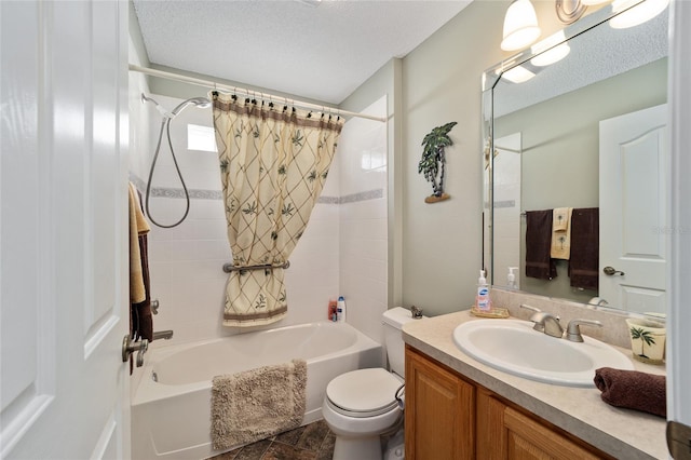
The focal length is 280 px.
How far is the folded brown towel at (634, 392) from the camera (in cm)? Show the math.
Edge pixels: (594, 383), (666, 396)
Physical size ≈ 16.3 cm
Apparent size = √((666 - 594)² + (396 - 383)²) = 73 px
Distance from the camera = focal length × physical size / apparent size = 280 × 16.3 / 73 = 62.5 cm
